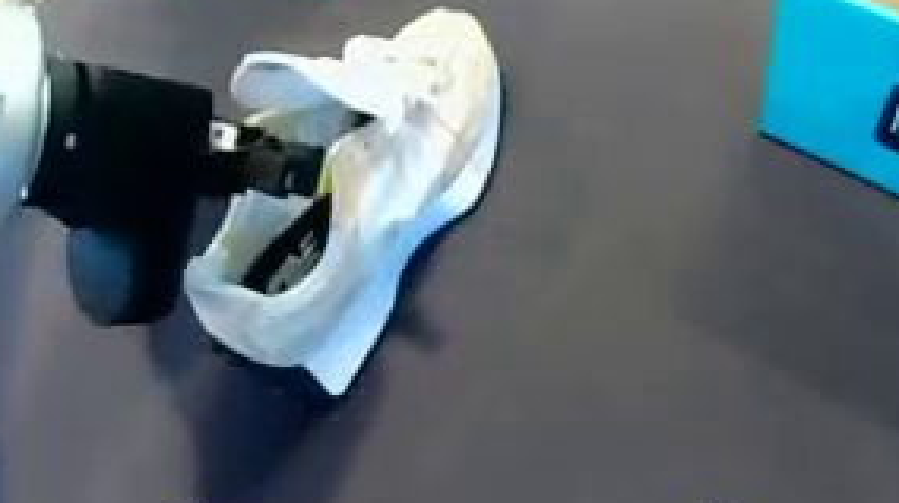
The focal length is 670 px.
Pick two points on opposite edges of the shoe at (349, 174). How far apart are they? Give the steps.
Physical size ≈ 21.1 cm
Edges: (300, 366), (385, 38)
Size in the image = √((385 - 300)² + (366 - 38)²) = 339 px
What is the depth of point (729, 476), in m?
0.337
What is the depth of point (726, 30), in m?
0.454
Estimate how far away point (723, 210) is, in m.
0.400
